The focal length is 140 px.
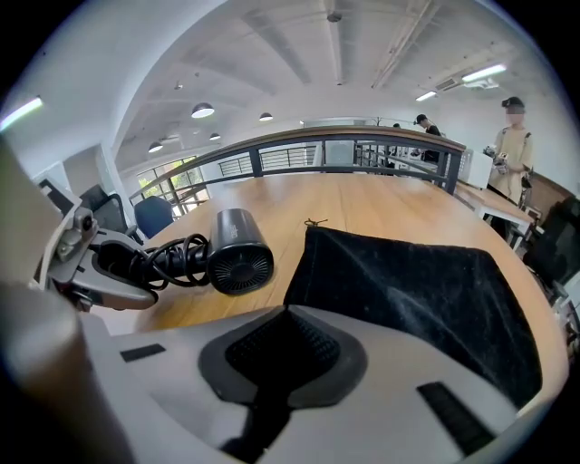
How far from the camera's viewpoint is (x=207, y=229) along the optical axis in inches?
11.80

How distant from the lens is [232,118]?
4429 millimetres

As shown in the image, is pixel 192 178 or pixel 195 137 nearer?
pixel 195 137

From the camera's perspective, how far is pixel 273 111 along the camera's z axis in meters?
4.376

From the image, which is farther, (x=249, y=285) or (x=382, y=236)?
(x=382, y=236)

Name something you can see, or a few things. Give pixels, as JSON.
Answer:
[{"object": "cloth bag", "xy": [416, 282]}, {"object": "short drawstring", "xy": [313, 223]}]

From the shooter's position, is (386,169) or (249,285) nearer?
(249,285)

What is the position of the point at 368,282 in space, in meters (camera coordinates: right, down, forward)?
(0.081, 0.047, 0.126)

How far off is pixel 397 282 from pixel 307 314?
0.106 meters

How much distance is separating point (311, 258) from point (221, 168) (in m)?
7.541

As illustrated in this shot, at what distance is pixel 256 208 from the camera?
14.07 inches

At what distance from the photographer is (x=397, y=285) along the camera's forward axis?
0.116 meters

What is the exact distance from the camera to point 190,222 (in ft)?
1.177

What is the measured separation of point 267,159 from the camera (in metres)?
5.785

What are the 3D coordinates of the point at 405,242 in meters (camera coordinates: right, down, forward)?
(0.169, 0.008, 0.165)

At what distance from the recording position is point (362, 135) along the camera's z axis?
0.561m

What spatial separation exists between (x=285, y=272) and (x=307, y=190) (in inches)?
12.92

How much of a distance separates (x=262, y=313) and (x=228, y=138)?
24.607 ft
